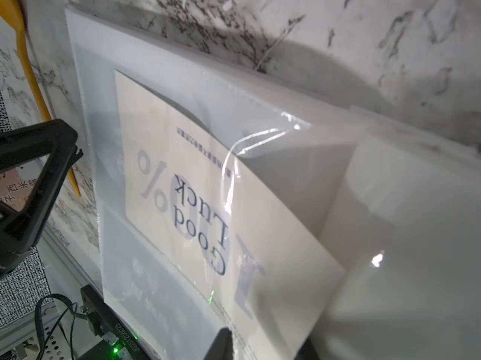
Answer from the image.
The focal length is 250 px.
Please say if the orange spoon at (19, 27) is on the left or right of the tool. left
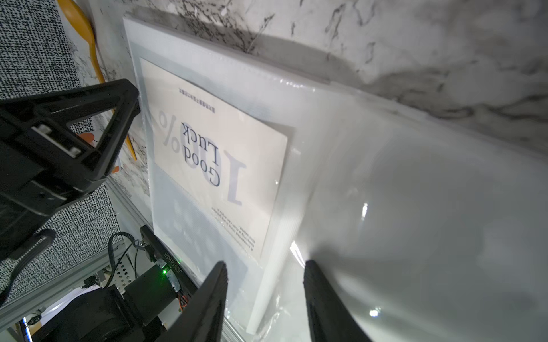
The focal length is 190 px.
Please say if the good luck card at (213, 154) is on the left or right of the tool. left
